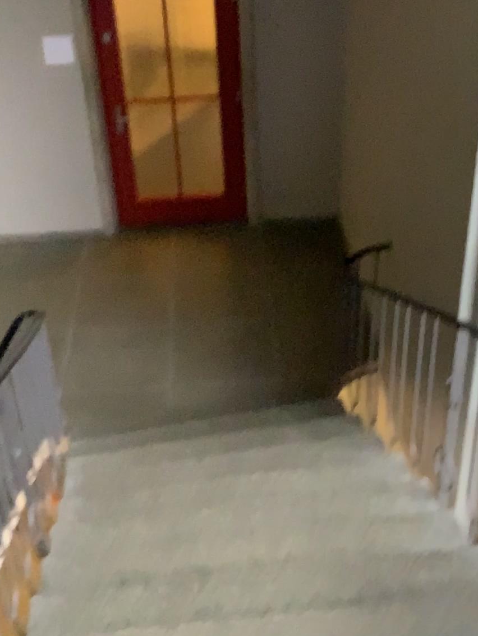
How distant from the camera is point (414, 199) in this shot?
450 cm

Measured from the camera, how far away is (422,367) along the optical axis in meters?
4.40

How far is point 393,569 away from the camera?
10.4ft

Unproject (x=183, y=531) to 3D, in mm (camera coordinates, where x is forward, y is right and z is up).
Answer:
(3669, -225, -853)

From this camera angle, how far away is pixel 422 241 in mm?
4474

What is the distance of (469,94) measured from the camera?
4003 millimetres

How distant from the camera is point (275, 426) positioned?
4.94 metres

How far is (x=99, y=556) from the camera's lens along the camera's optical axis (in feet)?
11.4

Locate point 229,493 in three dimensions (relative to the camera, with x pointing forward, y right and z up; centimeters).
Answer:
(405, -4, -78)

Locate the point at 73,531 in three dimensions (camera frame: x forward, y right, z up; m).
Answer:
(3.74, -0.68, -0.87)

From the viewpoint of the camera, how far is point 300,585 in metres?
3.09

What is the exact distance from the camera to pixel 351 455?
4.47 m
